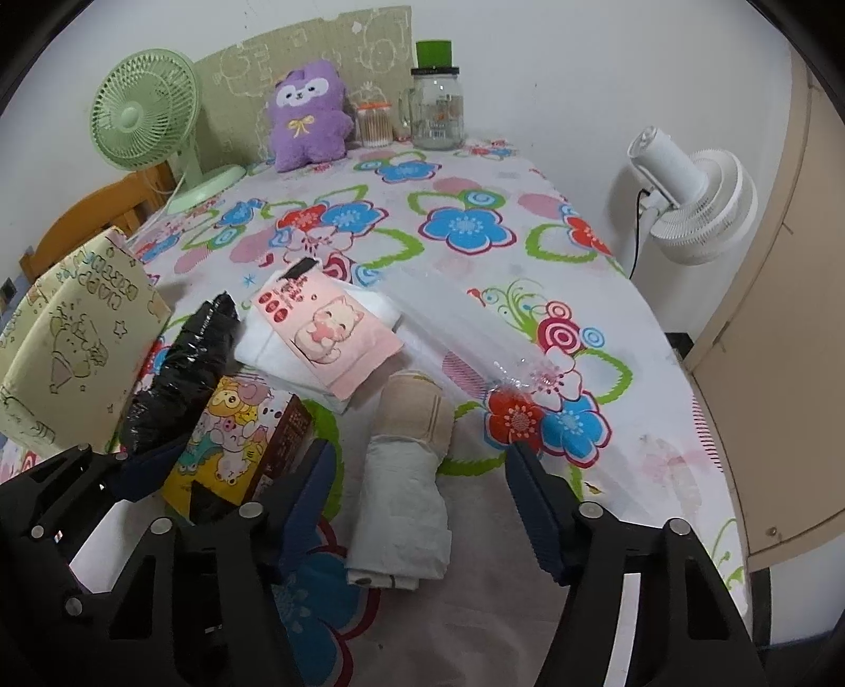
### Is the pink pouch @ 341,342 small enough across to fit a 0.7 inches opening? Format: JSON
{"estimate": false}

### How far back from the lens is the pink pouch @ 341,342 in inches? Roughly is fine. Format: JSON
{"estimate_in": 6}

